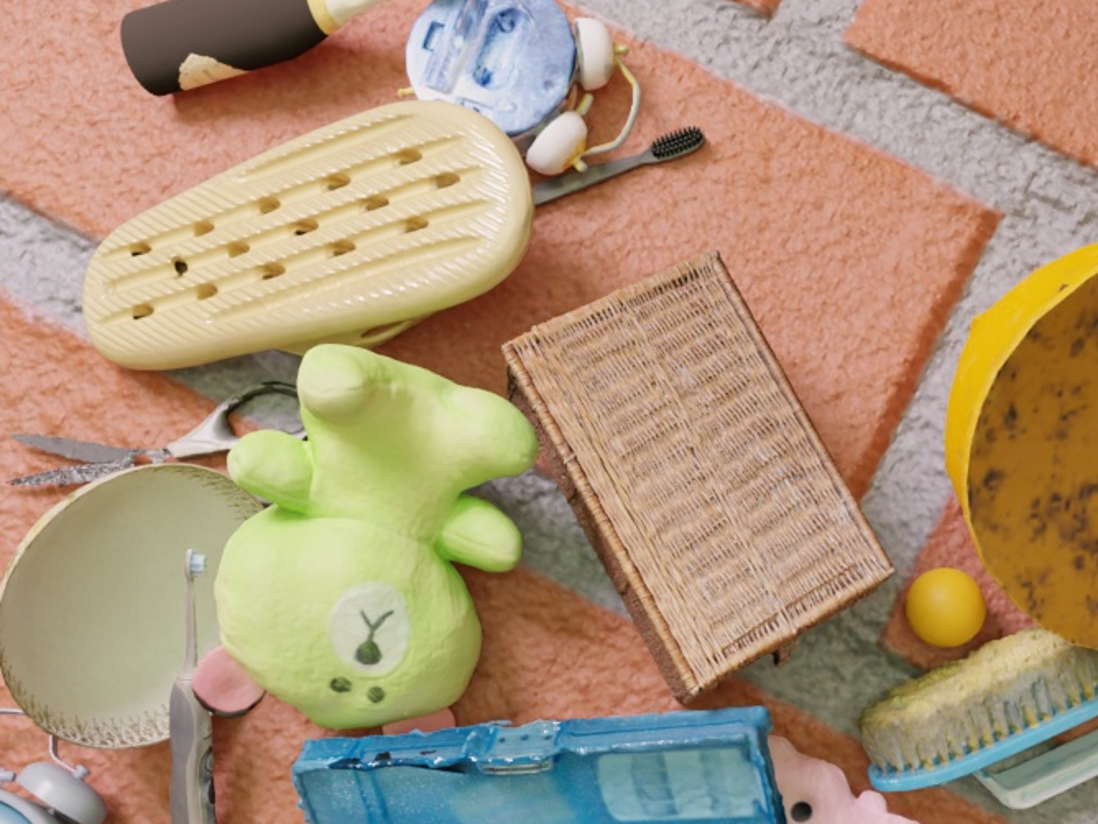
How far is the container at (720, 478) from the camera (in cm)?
73.5
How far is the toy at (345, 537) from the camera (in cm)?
72.9
